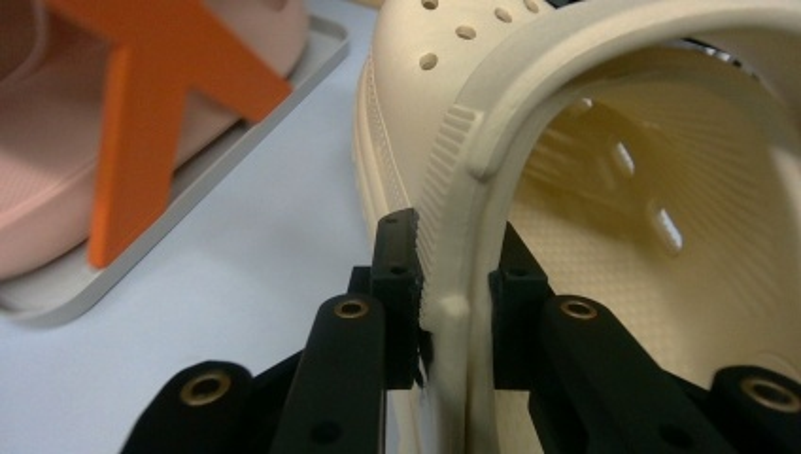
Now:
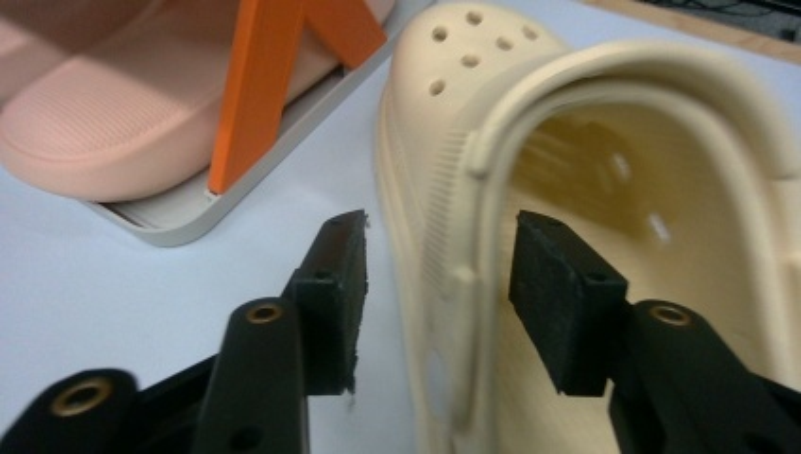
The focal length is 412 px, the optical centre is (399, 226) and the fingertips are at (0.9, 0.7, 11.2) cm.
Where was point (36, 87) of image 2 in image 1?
out of view
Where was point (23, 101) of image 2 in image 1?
out of view
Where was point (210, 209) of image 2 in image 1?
[92, 284]
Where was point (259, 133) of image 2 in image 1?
[145, 198]
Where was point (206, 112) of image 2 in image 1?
[83, 183]
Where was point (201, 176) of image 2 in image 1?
[78, 251]
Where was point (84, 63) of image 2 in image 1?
out of view
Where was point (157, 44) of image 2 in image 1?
[31, 106]
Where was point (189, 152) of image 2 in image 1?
[64, 226]
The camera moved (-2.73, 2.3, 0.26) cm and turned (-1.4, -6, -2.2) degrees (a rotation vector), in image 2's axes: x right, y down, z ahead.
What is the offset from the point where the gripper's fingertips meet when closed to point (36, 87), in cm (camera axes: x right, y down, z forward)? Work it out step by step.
Same point in image 1: out of view, so can't triangulate
Depth by eye ≈ 18.2 cm
Right of the camera ≈ -16.2 cm
Down from the camera ≈ -6.2 cm
From the fingertips = (right, down, depth) − fingertips = (-16.2, -6.2, 18.2) − (0.9, 0.7, 11.2) = (-17.1, -6.9, 7.0) cm
Between the fingers? no
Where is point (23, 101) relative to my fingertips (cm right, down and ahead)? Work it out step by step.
Same point in image 1: out of view, so can't triangulate
Depth by eye ≈ 17.6 cm
Right of the camera ≈ -16.2 cm
Down from the camera ≈ -5.4 cm
From the fingertips = (right, down, depth) − fingertips = (-16.2, -5.4, 17.6) − (0.9, 0.7, 11.2) = (-17.1, -6.1, 6.4) cm
Between the fingers? no
